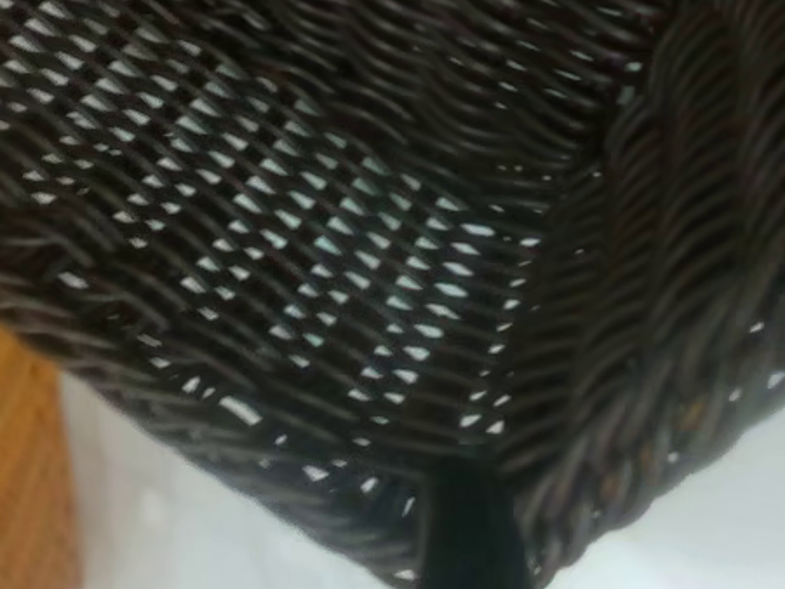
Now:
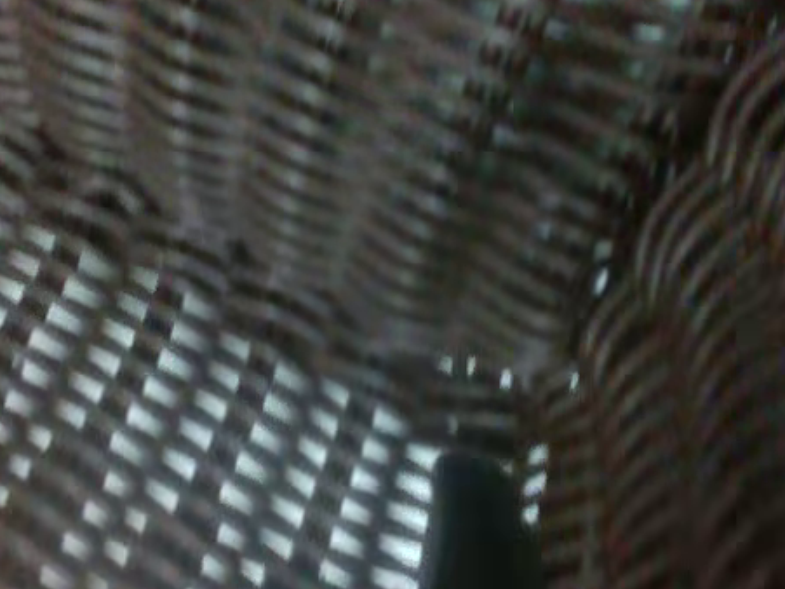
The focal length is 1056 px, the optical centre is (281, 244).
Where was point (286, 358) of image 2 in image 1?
[373, 152]
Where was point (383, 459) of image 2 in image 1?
[444, 228]
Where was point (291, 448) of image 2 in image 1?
[373, 214]
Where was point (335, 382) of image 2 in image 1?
[409, 174]
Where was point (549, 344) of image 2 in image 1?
[581, 150]
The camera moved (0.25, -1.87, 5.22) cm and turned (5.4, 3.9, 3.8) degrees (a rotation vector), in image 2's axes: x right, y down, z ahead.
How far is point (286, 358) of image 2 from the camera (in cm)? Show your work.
Match in image 1: (373, 152)
Lens distortion: small
With the camera's turn undone = (373, 152) rotated by (-5.4, -3.9, -3.8) degrees = (298, 248)
Disparity in y = 248 - 358 = -110 px
Pixels from centre = 248 - 244 = 4 px
Depth = (focal length * move down - pixels from centre * move ahead) / disparity = (1056 * (-1.87) - 4 * 5.22) / (-110) = (-1974.72 - 20.88) / (-110) = -1995.6 / (-110) = 18.1 cm
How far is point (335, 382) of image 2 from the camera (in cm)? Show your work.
Match in image 1: (409, 174)
Lens distortion: small
With the camera's turn undone = (409, 174) rotated by (-5.4, -3.9, -3.8) degrees = (335, 268)
Disparity in y = 268 - 382 = -114 px
Pixels from centre = 268 - 244 = 24 px
Depth = (focal length * move down - pixels from centre * move ahead) / disparity = (1056 * (-1.87) - 24 * 5.22) / (-114) = (-1974.72 - 125.28) / (-114) = -2100 / (-114) = 18.4 cm
